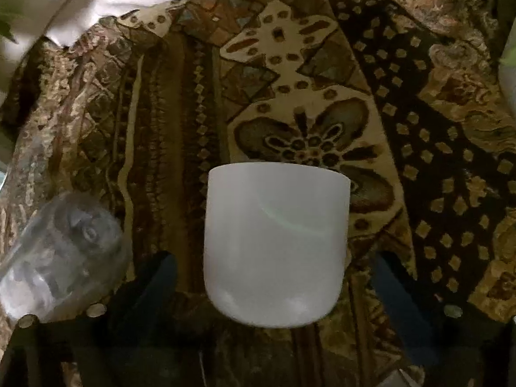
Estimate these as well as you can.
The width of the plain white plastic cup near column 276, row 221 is 6 centimeters.
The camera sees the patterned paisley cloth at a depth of 18 centimeters.
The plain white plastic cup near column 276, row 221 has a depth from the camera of 10 centimeters.
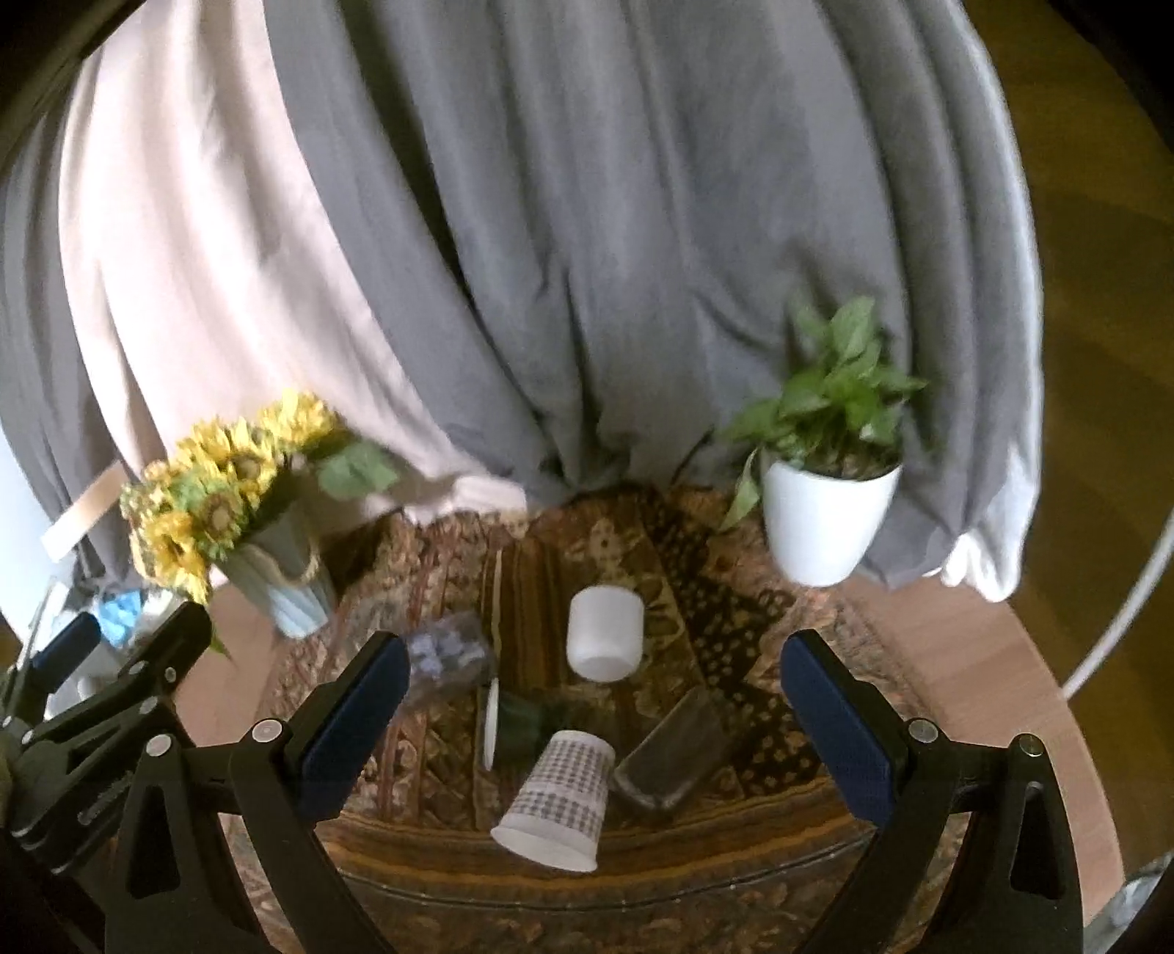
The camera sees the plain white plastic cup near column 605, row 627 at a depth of 37 centimeters.
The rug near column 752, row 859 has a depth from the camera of 23 centimeters.
